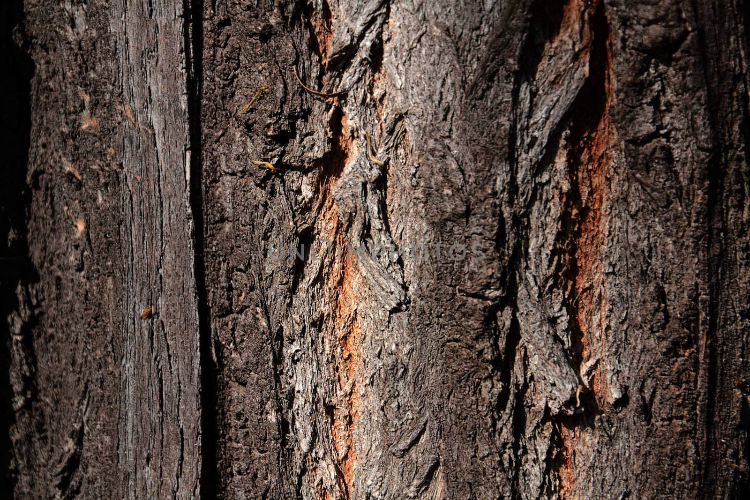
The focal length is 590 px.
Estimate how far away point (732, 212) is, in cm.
31.2
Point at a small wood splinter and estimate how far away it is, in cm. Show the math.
Position in the image: (315, 91)
Edge pixels: (294, 75), (334, 97)
Size in pixels = sqrt((334 - 294)^2 + (97 - 75)^2) = 46 px
Actual size ≈ 2.5 cm
Depth = focal length * actual size / size in pixels = 590 * 2.5 / 46 = 32.1 cm
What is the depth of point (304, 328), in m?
0.34
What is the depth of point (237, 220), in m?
0.33
